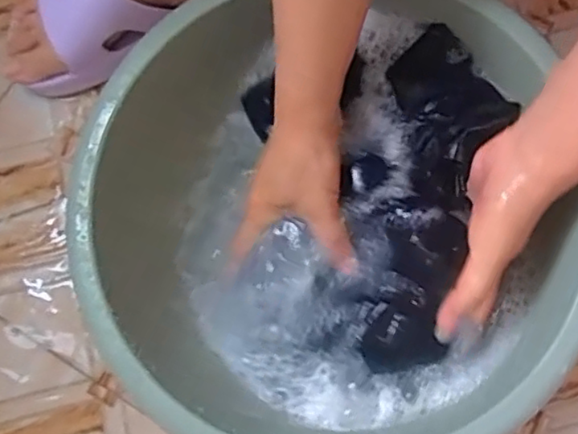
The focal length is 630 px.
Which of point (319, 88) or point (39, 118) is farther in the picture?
point (39, 118)

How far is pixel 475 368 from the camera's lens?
425 millimetres

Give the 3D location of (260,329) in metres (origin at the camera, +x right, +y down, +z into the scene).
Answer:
(-0.018, 0.080, 0.456)

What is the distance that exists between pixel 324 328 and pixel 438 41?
0.22 m

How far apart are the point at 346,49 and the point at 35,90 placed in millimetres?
309

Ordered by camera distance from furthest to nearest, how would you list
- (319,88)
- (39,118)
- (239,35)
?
(39,118), (239,35), (319,88)

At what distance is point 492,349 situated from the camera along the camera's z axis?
0.43 m

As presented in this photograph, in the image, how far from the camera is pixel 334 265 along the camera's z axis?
0.44 meters

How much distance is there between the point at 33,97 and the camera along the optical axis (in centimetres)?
57.9

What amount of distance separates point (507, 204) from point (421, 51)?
14.0 centimetres

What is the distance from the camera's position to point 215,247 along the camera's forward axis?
50.6 centimetres

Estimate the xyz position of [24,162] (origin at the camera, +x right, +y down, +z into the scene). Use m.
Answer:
(-0.224, -0.047, 0.572)

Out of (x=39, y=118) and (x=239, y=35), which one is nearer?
(x=239, y=35)

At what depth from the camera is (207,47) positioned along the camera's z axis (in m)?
0.46

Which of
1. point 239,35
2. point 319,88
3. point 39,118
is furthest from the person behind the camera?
point 39,118

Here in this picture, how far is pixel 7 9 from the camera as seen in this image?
0.61 metres

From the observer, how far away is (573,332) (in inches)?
14.32

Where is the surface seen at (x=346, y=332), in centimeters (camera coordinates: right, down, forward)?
(4.2, 8.1, 44.3)

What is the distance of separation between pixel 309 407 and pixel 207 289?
113mm

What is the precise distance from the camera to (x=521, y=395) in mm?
361

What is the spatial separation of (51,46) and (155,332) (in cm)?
25.6

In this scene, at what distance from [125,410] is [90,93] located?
0.27 m

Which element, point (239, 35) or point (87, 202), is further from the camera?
point (239, 35)
